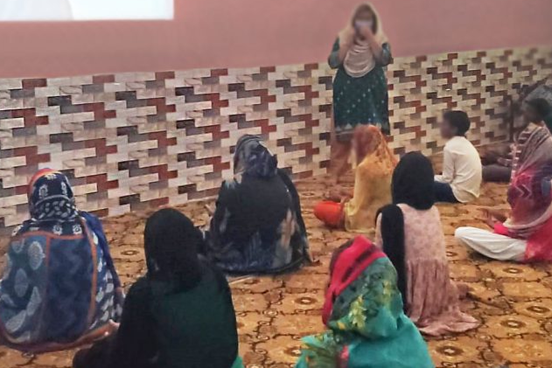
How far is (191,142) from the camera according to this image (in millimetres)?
5811

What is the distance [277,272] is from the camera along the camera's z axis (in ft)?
13.8

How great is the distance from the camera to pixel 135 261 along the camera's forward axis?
14.7 feet

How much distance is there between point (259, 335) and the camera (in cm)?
345

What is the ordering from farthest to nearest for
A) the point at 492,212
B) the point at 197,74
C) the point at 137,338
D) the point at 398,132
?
the point at 398,132, the point at 197,74, the point at 492,212, the point at 137,338

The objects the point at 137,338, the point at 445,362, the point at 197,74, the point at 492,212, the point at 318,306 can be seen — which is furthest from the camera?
the point at 197,74

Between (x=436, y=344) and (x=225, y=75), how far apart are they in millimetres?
3191

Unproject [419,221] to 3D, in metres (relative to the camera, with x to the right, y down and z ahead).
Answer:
(0.62, 0.16, 3.35)

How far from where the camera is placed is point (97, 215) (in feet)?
17.7

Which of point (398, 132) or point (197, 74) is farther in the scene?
point (398, 132)

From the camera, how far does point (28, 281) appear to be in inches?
126

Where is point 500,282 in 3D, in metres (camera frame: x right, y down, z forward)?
(1.18, 0.52, 4.07)

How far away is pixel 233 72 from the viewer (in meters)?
5.96

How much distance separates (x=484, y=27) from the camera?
783 centimetres

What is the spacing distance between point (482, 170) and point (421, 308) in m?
3.30

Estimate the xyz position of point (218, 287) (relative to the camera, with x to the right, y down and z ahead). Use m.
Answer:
(-0.18, 0.33, 2.46)

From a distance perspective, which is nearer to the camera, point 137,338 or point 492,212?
point 137,338

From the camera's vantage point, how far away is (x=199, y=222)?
17.6 feet

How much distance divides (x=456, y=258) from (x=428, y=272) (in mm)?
1125

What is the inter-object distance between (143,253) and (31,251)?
1.47 m

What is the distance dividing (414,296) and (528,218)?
121cm

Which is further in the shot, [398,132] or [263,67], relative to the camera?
[398,132]

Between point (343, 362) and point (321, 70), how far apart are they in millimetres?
4734
